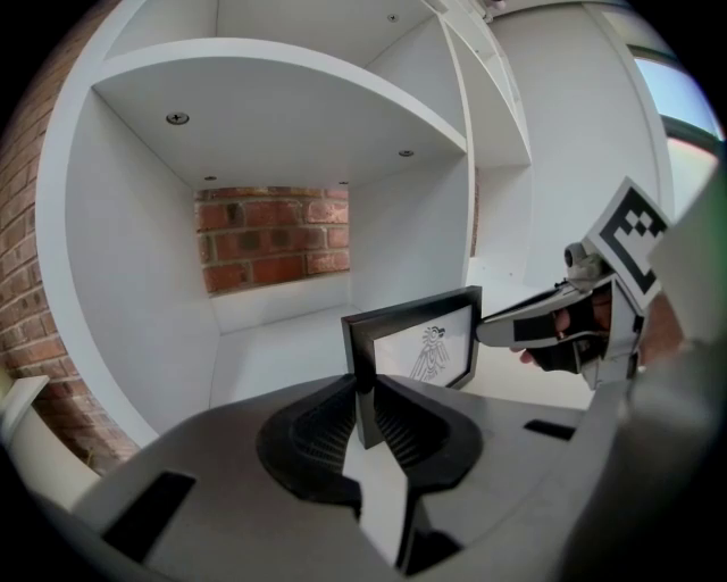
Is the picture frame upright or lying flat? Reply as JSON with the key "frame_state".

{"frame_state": "upright"}

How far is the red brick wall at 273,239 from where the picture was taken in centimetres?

32.5 cm

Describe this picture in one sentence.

A gripper holds a black picture frame in front of a white shelving unit with brick behind it, while a second gripper touches the frame from the right.

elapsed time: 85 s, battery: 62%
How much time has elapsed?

The elapsed time is 85 s.

